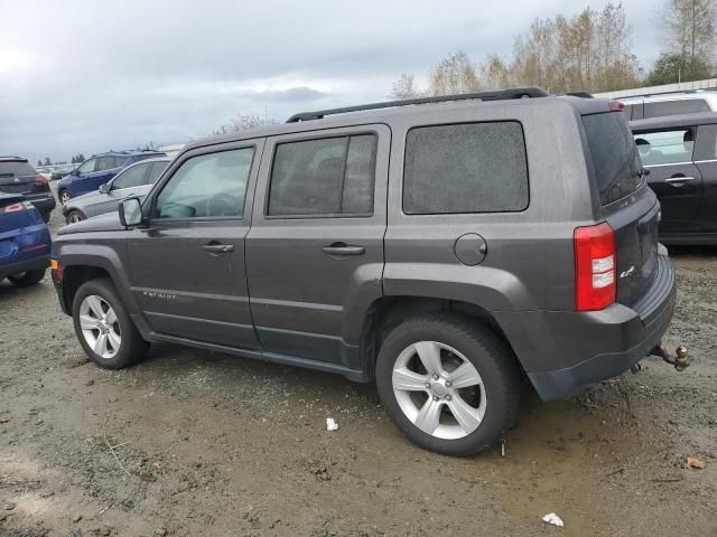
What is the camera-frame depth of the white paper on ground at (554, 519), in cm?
258.9
